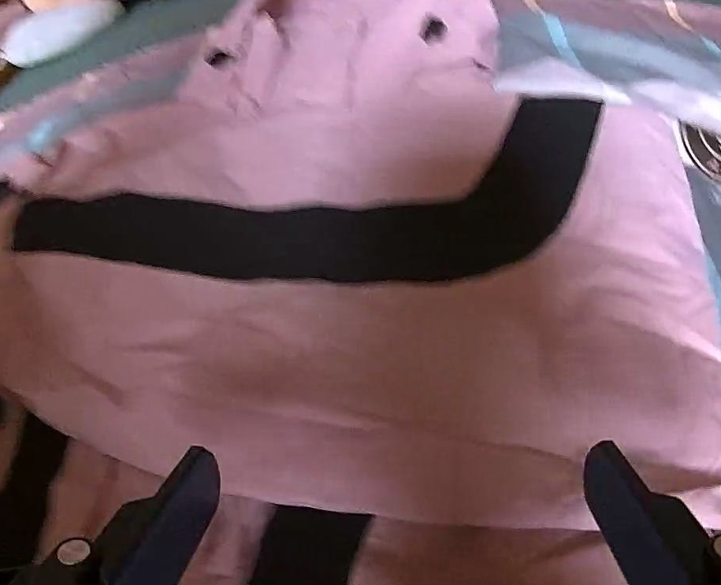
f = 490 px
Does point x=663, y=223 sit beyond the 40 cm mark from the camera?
No.
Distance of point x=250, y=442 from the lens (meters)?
~0.188 m.
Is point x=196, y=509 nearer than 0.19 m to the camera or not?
Yes.
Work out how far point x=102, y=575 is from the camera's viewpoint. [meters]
~0.063 m.
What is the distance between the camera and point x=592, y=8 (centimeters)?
~46.7 cm.
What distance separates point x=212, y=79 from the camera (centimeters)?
~35.4 cm.
